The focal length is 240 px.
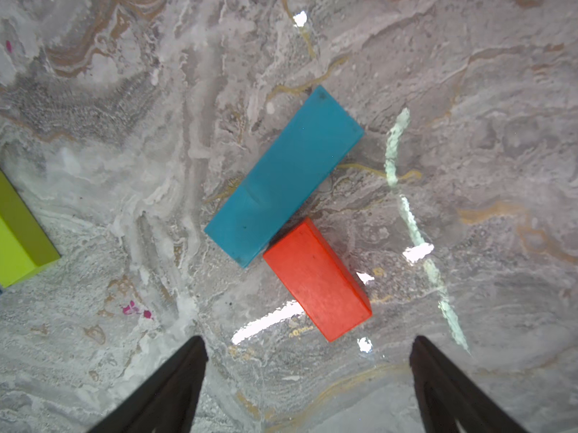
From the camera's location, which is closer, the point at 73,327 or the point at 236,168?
the point at 236,168

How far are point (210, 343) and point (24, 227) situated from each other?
12.9 cm

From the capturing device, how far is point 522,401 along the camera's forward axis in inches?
5.54

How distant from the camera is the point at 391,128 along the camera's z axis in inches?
4.69

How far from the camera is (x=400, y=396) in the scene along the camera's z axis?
15.3 centimetres

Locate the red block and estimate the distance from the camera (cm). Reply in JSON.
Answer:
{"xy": [315, 278], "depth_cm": 12.8}

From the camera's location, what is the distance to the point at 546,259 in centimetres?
12.1

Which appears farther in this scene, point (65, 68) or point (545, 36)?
point (65, 68)

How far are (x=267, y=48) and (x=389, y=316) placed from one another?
15.2 centimetres

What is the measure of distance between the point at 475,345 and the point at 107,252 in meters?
0.231

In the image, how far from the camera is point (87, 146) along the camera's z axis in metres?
0.148

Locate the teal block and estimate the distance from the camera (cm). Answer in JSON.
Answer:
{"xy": [285, 176], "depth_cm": 11.8}

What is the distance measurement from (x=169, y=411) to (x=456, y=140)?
16.0cm

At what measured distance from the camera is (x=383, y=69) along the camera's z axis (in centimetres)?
11.4

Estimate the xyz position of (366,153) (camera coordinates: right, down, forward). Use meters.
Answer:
(0.040, -0.031, 0.124)

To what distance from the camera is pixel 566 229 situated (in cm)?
11.6

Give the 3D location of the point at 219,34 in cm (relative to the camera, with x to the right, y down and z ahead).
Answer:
(-3.4, -8.5, 12.3)

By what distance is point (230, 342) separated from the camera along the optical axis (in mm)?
164

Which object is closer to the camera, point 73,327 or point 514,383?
point 514,383
